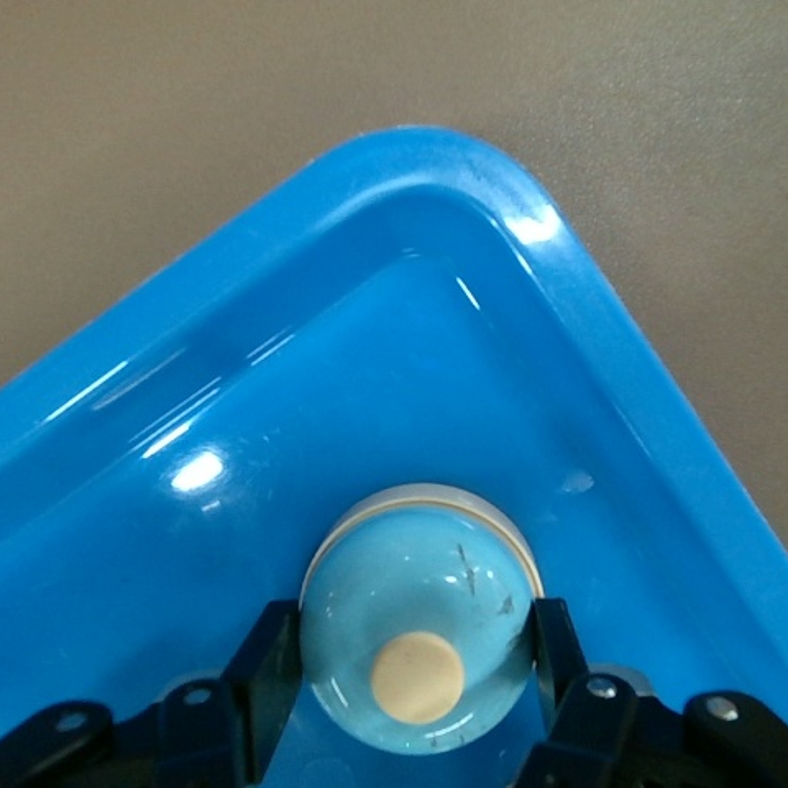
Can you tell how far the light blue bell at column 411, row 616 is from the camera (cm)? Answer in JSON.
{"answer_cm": 13.3}
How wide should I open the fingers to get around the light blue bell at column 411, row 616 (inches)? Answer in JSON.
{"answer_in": 2.1}
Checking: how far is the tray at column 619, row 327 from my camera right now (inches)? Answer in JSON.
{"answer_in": 5.5}
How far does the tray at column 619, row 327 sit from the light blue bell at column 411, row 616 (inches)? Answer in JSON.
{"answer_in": 3.0}
